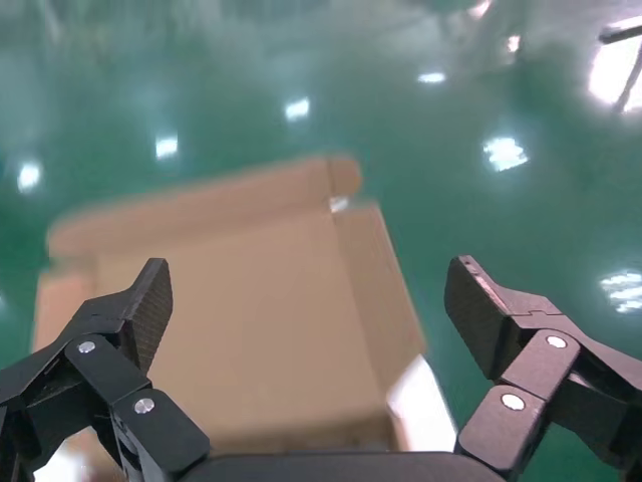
**Compare the point at column 487, row 111 with the point at column 447, row 231: which one is closer to the camera?**
the point at column 447, row 231

**Compare the point at column 399, row 239 with the point at column 474, row 96: which one is closer to the camera?**
the point at column 399, row 239

**Compare the point at column 597, row 50 with the point at column 537, row 141: which one is closer to the camera?**
the point at column 537, row 141

**Tell me the distance from the camera to the point at column 517, row 195.**
1.33 metres

**Quick check: how far is the point at column 447, row 231 from the point at column 517, row 195?**
0.25 metres

